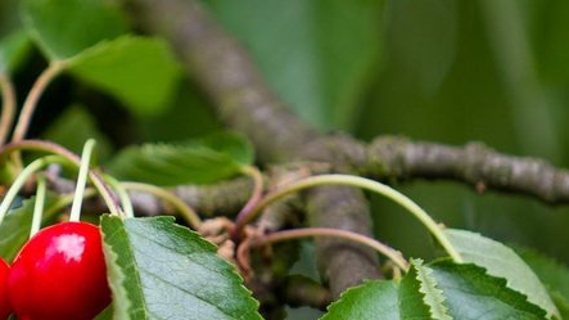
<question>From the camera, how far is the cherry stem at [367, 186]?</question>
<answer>0.411 m.</answer>
